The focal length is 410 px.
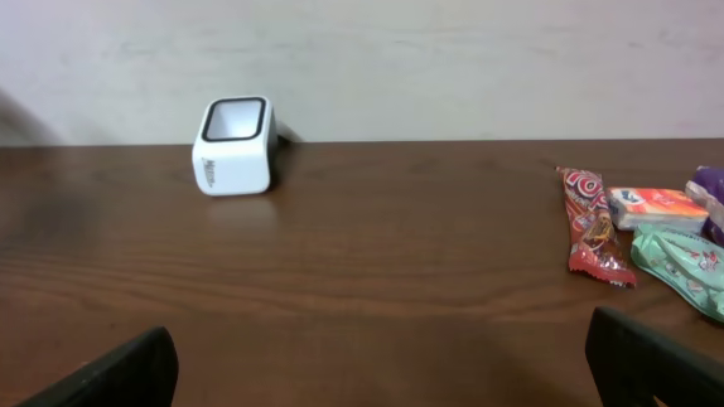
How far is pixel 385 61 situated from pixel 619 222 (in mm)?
346

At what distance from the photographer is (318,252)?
15.54 inches

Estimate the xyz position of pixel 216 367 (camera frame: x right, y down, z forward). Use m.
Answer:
(-0.102, 0.116, 0.289)

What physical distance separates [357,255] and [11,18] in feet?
2.005

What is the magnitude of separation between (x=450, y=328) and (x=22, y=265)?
1.364 ft

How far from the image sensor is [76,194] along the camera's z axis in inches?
20.74

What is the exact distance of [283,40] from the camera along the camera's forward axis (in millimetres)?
556

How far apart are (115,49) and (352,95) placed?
13.63 inches

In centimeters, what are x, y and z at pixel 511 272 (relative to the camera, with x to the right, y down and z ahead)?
(13.0, 6.0, 35.3)

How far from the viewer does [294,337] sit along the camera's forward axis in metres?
0.308

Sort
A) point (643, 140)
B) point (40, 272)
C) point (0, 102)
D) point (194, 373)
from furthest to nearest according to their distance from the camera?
1. point (0, 102)
2. point (643, 140)
3. point (40, 272)
4. point (194, 373)

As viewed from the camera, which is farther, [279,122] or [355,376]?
[279,122]

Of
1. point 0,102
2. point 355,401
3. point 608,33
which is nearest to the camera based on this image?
point 355,401

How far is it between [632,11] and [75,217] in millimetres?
713

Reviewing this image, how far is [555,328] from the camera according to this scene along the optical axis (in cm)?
29.9

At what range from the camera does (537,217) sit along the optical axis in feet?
1.386

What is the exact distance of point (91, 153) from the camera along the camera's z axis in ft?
2.118

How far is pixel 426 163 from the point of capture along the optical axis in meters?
0.546

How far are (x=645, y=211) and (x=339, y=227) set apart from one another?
0.957 ft

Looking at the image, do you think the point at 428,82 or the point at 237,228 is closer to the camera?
the point at 237,228

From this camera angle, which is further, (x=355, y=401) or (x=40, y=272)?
(x=40, y=272)

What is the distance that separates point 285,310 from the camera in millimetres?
331

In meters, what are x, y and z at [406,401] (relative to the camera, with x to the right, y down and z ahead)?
(0.029, 0.126, 0.258)
